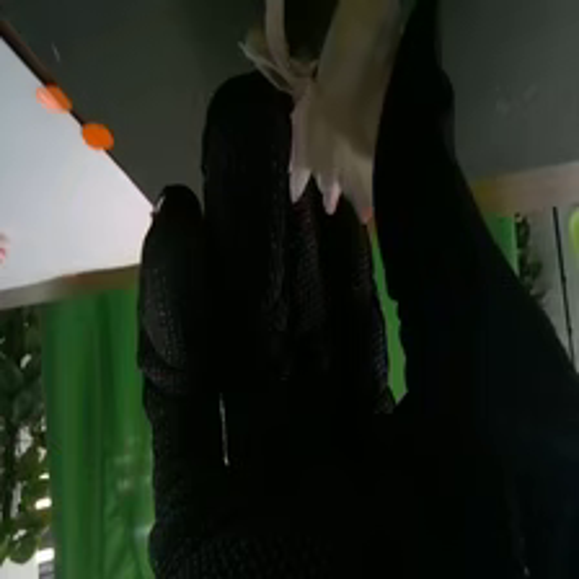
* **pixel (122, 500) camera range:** 118.9 cm
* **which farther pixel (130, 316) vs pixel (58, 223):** pixel (130, 316)
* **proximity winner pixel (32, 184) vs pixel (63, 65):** pixel (63, 65)
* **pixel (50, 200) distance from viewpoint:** 19.3 cm
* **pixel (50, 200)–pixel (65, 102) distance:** 8.5 cm
